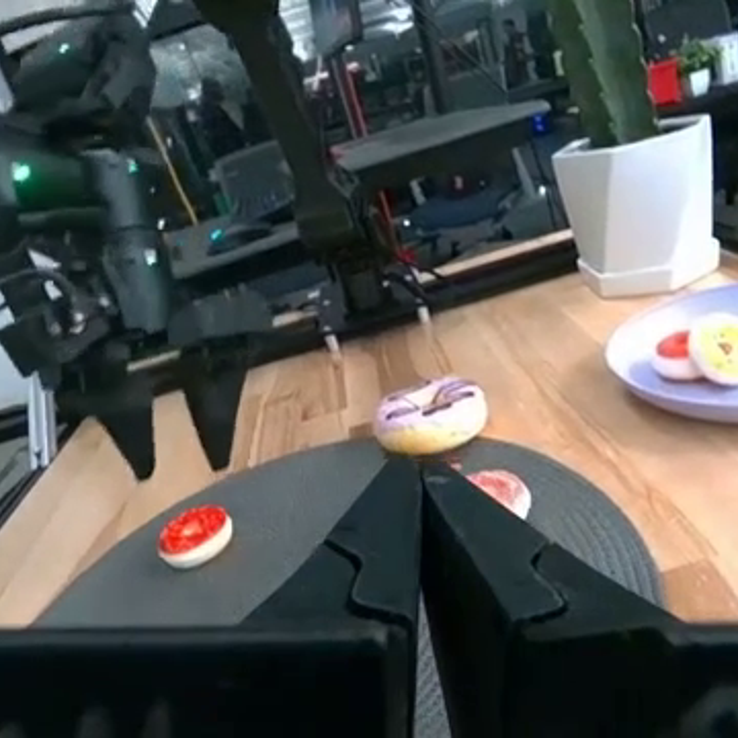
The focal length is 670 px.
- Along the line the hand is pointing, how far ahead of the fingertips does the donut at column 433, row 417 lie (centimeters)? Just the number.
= 33.0
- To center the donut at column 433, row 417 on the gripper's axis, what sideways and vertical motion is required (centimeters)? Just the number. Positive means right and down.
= +4.0, +13.7
